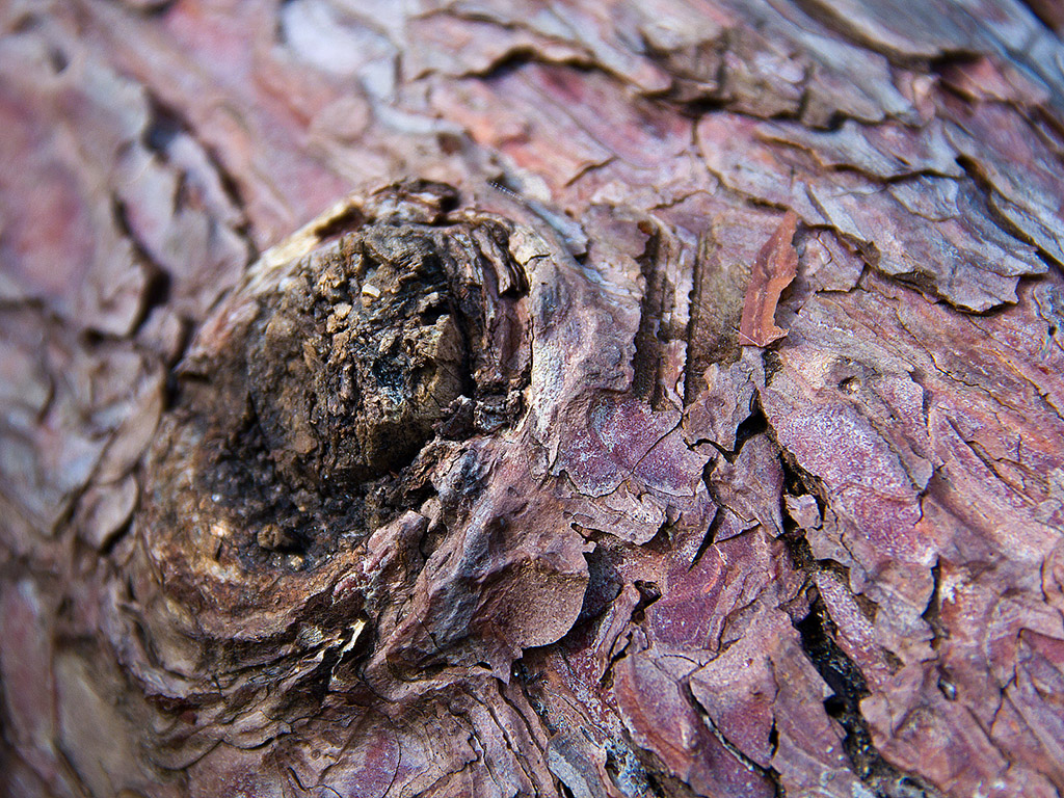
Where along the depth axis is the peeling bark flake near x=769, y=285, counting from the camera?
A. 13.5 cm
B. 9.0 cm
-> A.
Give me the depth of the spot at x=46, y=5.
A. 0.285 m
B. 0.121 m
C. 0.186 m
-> C.
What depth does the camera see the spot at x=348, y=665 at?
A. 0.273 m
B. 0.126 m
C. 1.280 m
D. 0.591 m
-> B.
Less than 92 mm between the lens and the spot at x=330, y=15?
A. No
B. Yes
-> A.
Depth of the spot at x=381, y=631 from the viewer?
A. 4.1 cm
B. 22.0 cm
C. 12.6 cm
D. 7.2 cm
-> C.
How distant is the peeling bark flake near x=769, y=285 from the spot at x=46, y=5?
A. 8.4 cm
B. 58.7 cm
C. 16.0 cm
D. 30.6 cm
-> C.
